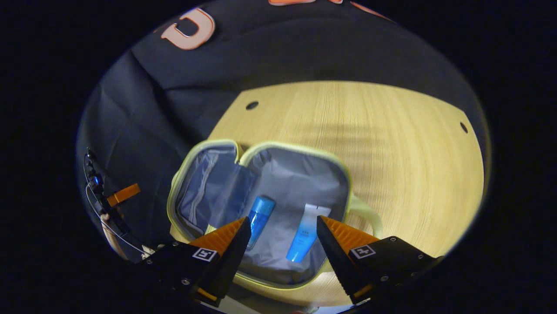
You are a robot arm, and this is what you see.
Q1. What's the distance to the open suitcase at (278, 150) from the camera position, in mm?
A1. 278 mm.

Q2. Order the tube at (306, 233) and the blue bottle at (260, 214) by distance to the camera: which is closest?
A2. The tube.

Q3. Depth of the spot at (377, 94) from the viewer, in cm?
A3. 31.2 cm.

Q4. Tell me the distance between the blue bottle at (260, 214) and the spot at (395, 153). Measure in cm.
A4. 31.7 cm.

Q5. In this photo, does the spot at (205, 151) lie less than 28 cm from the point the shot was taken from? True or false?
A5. False.

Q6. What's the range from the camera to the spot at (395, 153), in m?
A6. 0.229 m.

